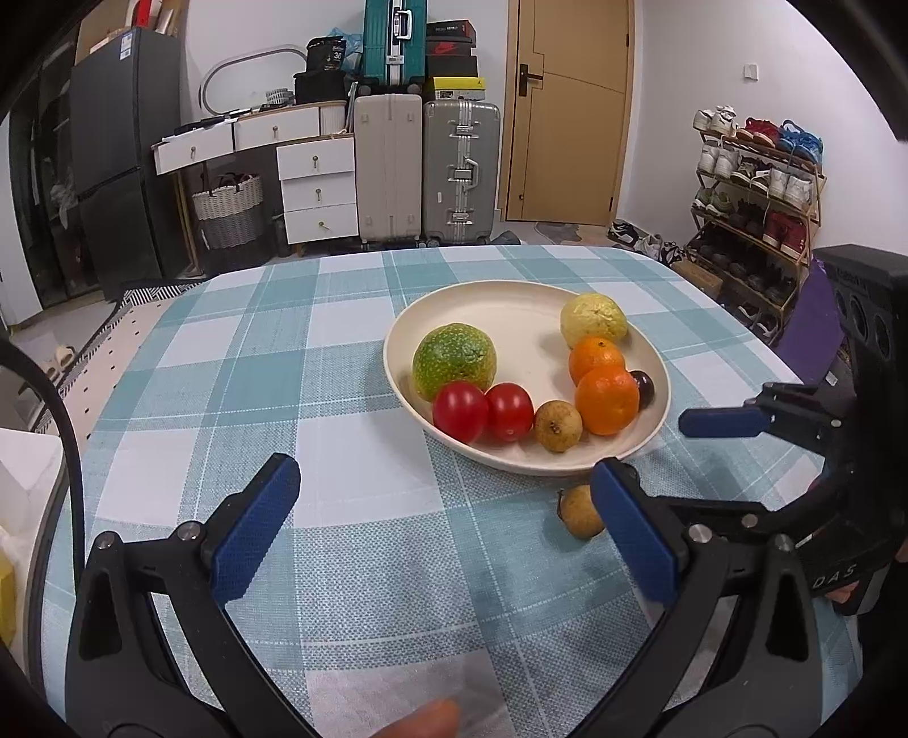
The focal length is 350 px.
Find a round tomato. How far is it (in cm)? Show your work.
Position in the image: (512, 413)
Endpoints: (508, 383), (513, 440)
Span in the image = sqrt((513 - 508)^2 + (440 - 383)^2) = 57 px
True span: about 3.3 cm
Depth = focal length * true span / span in the image = 350 * 3.3 / 57 = 20.3 cm
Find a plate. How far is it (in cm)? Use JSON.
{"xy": [518, 313], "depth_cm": 31.8}
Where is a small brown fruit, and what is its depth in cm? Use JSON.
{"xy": [559, 424], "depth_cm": 18.4}
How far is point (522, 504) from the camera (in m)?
0.174
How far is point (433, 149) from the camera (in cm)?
131.6
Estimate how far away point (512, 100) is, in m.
1.657
